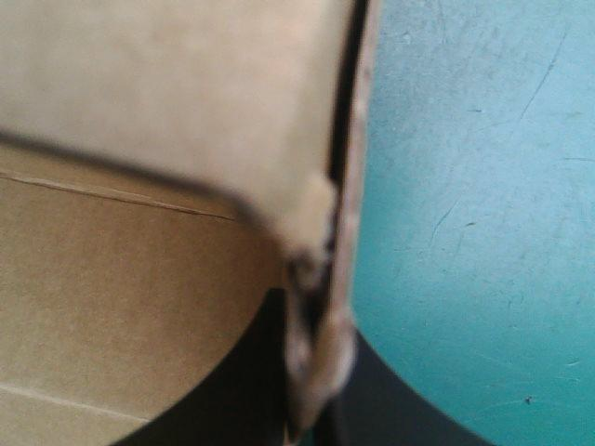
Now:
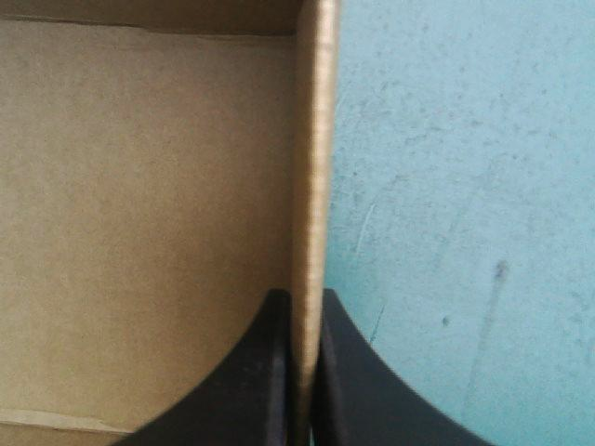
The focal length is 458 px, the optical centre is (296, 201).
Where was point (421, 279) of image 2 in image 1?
out of view
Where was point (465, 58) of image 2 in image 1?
out of view
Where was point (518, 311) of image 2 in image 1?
out of view
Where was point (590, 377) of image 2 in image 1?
out of view
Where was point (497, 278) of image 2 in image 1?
out of view
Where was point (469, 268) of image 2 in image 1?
out of view
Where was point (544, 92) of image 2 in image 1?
out of view
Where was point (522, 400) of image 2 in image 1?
out of view
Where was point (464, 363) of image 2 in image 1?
out of view
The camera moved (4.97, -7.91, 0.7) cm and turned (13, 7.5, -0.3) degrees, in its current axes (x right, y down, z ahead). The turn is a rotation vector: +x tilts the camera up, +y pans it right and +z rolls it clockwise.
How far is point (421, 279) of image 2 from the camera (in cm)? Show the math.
Same point in image 1: out of view, so can't triangulate
Depth ≈ 23.2 cm
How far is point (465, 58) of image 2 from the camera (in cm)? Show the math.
Same point in image 1: out of view, so can't triangulate
Depth ≈ 23.9 cm
